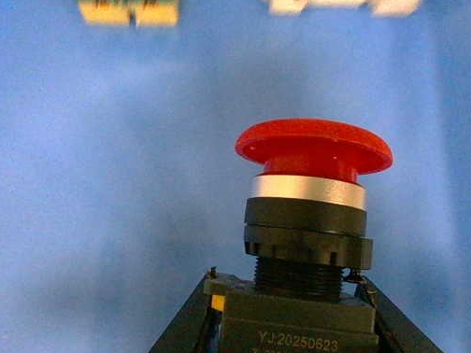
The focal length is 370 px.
### I'm wondering how far pixel x=312, y=114 is from the button located at x=311, y=247.
A. 181 mm
B. 66 mm
C. 299 mm
D. 110 mm
D

### Distance from camera: which is greater, the button located at x=311, y=247 or pixel x=81, y=225?
A. pixel x=81, y=225
B. the button located at x=311, y=247
A

### Between pixel x=457, y=302 and pixel x=157, y=22, which is nearer the lens?
A. pixel x=157, y=22
B. pixel x=457, y=302
B

